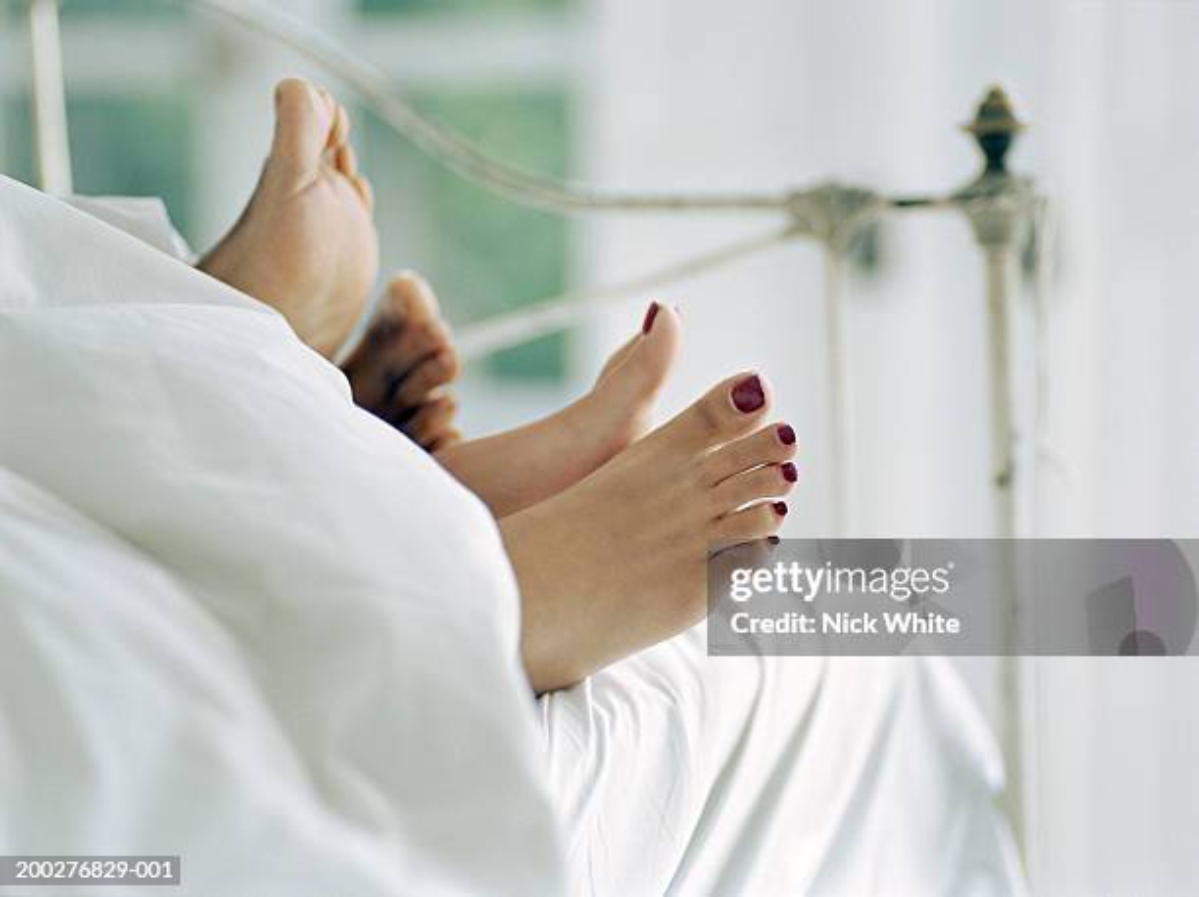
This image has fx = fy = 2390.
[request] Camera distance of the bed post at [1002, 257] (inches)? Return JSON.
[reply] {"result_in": 81}
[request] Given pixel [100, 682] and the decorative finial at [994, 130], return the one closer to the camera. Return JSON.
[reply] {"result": "pixel [100, 682]"}
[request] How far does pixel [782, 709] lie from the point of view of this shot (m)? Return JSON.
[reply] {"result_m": 1.77}
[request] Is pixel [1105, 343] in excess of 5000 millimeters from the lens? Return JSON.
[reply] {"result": false}
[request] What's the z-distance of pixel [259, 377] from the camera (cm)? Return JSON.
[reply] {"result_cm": 152}
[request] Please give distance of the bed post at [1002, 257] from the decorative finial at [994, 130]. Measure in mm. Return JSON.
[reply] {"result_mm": 109}
